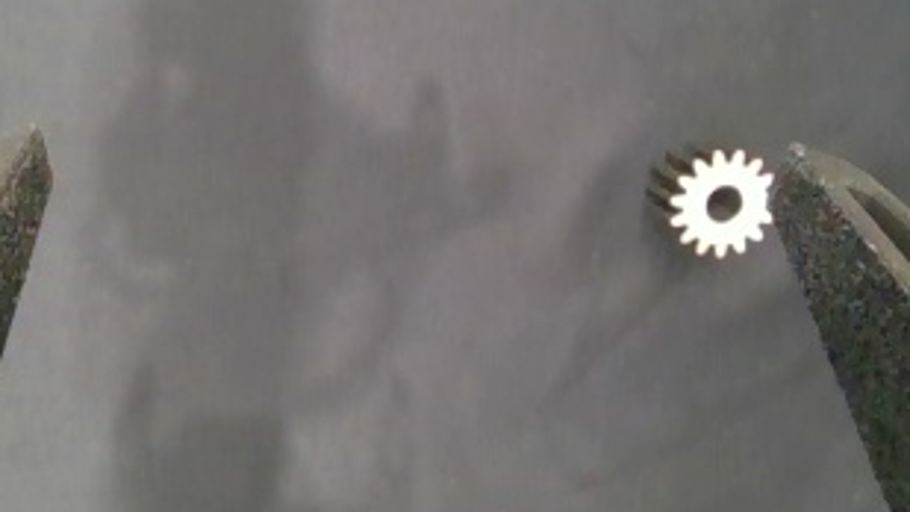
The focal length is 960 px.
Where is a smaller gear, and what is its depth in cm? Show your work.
Pixel: (708, 186)
Edges: (709, 151), (709, 254)
Apparent size = 254 − 151 = 103 px
True size ≈ 4.0 cm
Depth = focal length × true size / apparent size = 960 × 4.0 / 103 = 37.3 cm
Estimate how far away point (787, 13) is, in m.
0.38
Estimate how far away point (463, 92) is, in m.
0.37
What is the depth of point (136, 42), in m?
0.36
